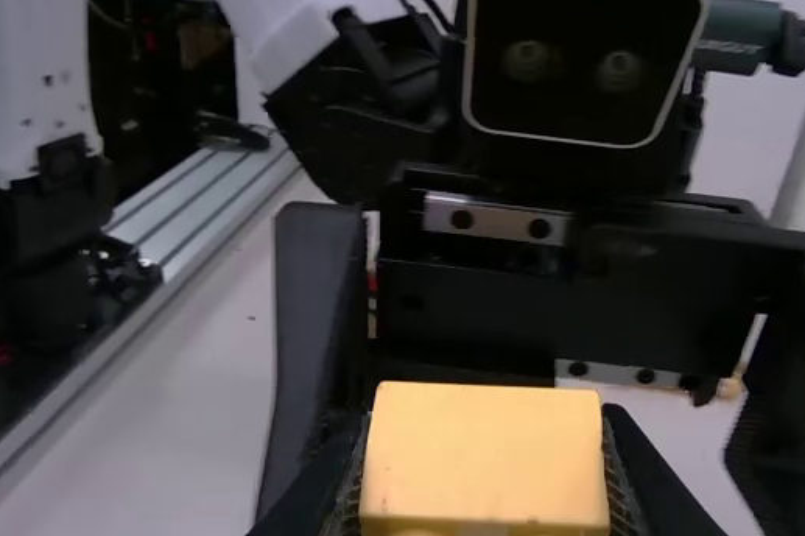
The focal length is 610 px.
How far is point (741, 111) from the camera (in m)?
0.82
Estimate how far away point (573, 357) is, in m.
0.16
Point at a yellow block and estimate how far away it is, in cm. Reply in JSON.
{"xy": [485, 491], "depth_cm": 7.7}
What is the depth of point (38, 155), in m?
0.36
